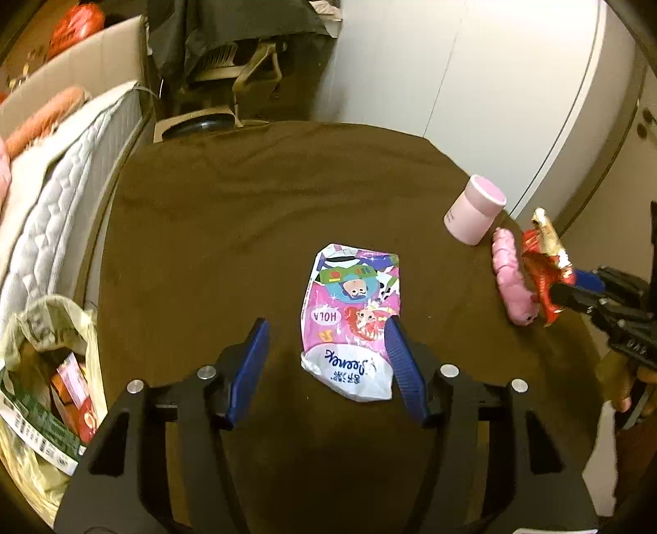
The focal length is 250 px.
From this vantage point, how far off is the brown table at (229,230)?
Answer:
19.7 cm
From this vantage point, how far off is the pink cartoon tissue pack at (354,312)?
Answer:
15.4 cm
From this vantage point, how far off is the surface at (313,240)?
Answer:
20.9 cm
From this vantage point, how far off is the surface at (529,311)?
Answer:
17.9 cm
